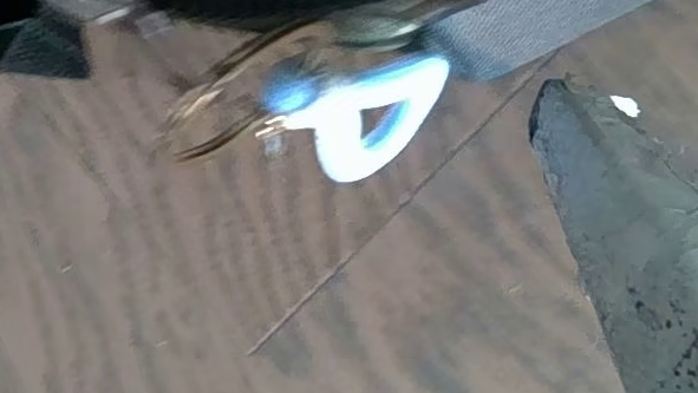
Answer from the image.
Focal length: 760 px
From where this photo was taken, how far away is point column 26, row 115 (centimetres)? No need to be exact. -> Close to 26cm.
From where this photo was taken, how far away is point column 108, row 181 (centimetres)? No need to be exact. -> Close to 25cm.
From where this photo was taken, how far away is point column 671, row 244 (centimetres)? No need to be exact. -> Close to 9cm.
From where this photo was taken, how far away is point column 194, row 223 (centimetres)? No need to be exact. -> Close to 25cm.
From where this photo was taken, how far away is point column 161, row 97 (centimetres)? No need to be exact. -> Close to 25cm.
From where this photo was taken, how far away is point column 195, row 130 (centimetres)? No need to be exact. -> Close to 24cm.
